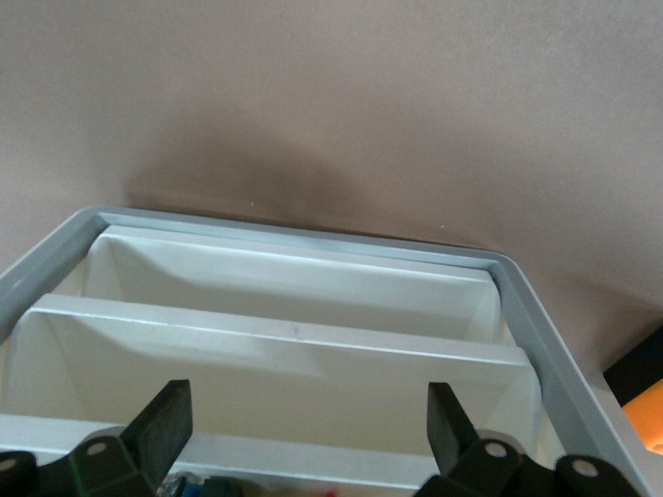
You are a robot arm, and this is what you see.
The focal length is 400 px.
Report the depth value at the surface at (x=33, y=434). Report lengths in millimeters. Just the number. 158
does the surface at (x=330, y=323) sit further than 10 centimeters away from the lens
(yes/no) yes
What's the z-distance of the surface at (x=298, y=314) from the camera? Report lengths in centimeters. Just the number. 27.6
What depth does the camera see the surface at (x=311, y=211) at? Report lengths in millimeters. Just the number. 263
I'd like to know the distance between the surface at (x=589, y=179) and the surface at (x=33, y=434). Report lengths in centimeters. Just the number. 30.5
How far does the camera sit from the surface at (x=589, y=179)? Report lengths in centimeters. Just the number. 23.7
